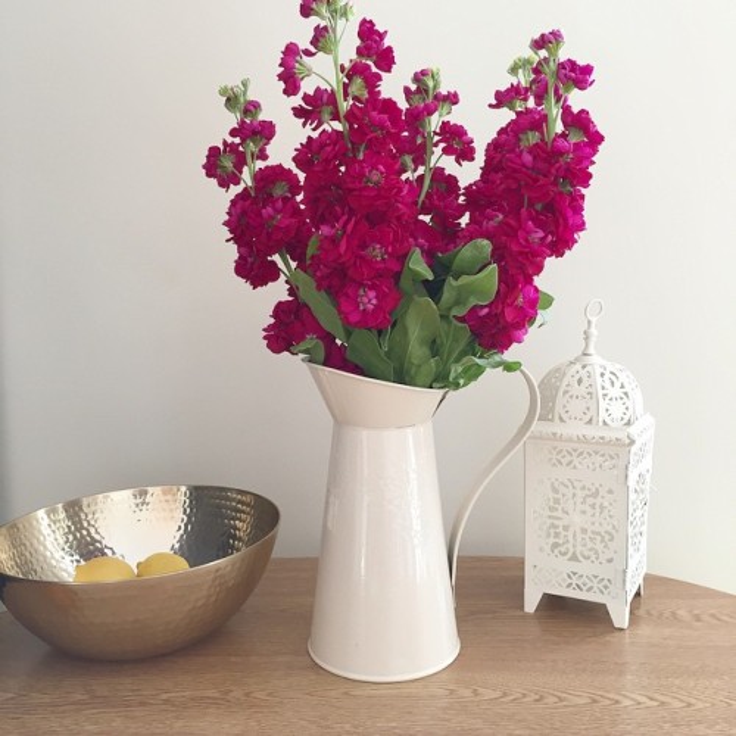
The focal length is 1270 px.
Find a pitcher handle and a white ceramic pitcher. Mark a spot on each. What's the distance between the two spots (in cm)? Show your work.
Pitcher handle: pixel (492, 473), depth ≈ 110.9 cm
White ceramic pitcher: pixel (387, 532), depth ≈ 102.5 cm
Difference across the image ≈ 10.1 cm
Depth difference = 110.9 − 102.5 = 8.4 cm
Distance = √(difference across the image² + depth difference²) = √(10.1² + 8.4²) = 13.1 cm
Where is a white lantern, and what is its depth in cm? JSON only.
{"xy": [589, 485], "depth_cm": 112.1}
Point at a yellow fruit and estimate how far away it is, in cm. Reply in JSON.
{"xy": [103, 570], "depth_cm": 105.2}
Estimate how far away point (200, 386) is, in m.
1.34
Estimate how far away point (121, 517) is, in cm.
120.5
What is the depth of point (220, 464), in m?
1.35
